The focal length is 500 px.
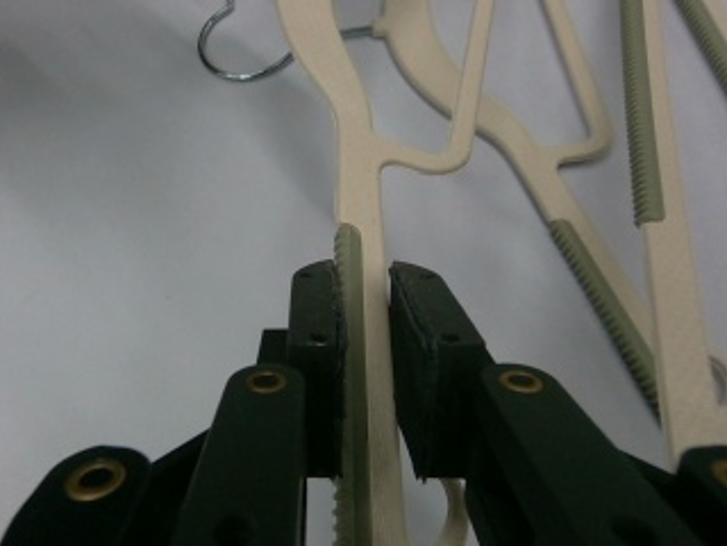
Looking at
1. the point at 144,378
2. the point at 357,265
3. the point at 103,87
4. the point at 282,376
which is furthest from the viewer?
the point at 103,87

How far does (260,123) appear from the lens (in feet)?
0.632

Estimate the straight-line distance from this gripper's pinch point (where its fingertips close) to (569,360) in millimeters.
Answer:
74

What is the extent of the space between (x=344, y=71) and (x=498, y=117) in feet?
0.255

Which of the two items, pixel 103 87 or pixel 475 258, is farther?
pixel 103 87

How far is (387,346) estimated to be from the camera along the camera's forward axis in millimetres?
90

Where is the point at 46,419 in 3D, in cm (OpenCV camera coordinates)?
(-10.3, 4.7, 15.0)

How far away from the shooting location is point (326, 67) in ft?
0.424

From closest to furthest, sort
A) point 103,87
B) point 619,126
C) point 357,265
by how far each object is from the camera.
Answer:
point 357,265 → point 619,126 → point 103,87

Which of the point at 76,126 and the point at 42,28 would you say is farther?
the point at 42,28

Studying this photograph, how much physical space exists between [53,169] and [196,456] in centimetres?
17.7

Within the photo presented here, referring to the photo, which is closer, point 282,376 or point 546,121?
point 282,376

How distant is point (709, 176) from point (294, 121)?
0.145 meters

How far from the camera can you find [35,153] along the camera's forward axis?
19.5 cm

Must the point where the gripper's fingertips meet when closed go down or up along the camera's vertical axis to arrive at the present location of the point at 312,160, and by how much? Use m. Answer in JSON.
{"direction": "up", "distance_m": 0.049}

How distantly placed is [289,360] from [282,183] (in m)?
0.118

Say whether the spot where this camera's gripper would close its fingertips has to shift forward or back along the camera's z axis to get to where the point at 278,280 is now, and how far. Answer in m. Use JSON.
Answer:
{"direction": "forward", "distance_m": 0.053}

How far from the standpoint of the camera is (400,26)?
205mm

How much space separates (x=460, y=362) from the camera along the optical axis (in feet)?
0.242

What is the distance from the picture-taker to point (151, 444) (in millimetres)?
146

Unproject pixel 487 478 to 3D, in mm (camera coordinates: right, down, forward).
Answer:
(17, 28, 69)

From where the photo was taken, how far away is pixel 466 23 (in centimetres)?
20.6

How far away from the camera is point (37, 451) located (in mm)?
147

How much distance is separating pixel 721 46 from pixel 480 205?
109 millimetres

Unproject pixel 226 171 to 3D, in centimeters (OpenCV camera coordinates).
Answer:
(-5.3, -3.9, 18.5)

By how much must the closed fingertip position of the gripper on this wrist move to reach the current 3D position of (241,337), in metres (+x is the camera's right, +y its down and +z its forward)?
(-0.038, 0.015, 0.046)

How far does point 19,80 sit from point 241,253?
0.482 feet
